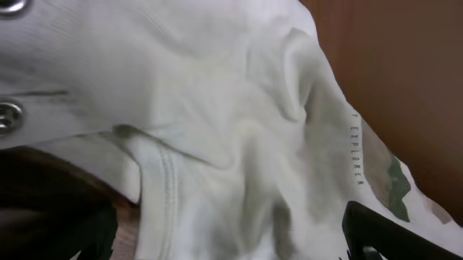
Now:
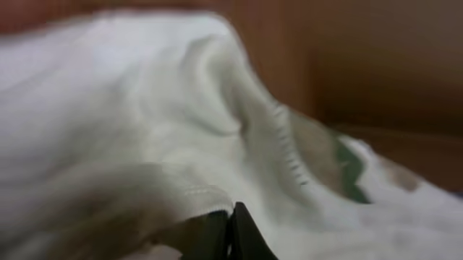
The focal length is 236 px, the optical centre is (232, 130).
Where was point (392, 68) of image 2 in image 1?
[402, 138]
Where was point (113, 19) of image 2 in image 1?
out of view
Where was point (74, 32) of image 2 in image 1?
out of view
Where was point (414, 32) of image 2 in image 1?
[434, 114]
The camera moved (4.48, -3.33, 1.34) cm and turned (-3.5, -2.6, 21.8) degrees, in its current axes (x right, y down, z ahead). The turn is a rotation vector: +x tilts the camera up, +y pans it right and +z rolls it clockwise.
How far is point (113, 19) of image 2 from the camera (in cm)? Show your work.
In image 1: out of view, so can't triangulate
Estimated depth ≈ 11.6 cm
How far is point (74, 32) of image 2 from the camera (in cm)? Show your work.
In image 1: out of view, so can't triangulate
Estimated depth ≈ 10.1 cm
